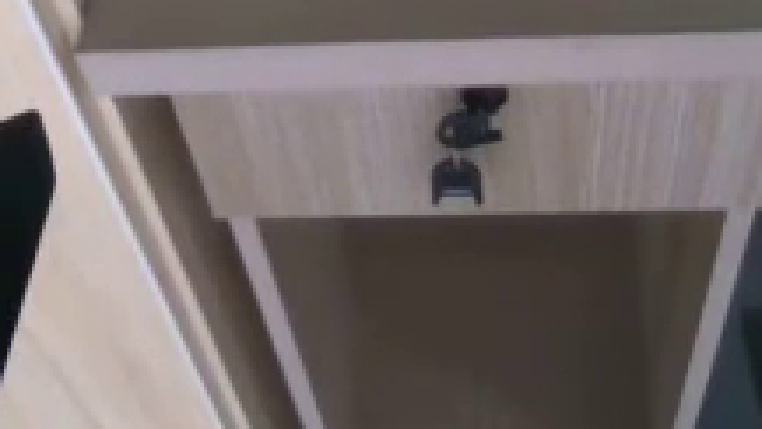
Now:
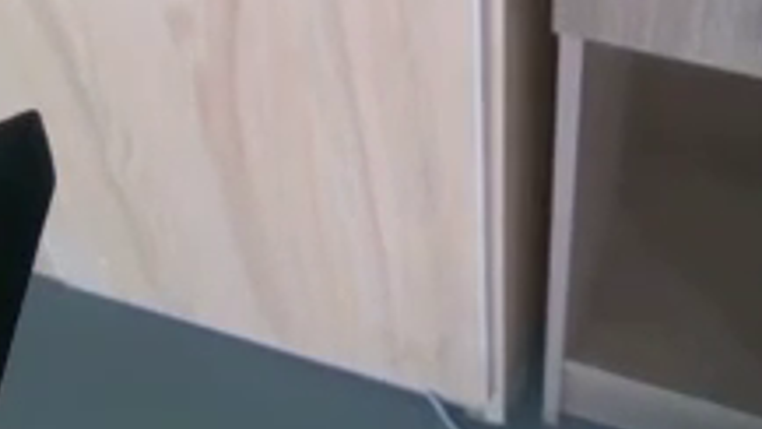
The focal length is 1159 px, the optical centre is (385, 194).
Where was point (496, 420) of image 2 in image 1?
out of view
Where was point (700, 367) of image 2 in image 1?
out of view
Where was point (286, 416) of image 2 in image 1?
out of view
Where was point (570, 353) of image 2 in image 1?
out of view
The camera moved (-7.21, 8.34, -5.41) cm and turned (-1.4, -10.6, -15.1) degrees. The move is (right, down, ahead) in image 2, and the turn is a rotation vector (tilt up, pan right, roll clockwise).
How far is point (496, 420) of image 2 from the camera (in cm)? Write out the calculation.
Match in image 1: out of view, so can't triangulate
Depth ≈ 110.7 cm
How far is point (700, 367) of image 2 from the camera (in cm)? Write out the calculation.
Match in image 1: out of view, so can't triangulate
Depth ≈ 100.2 cm
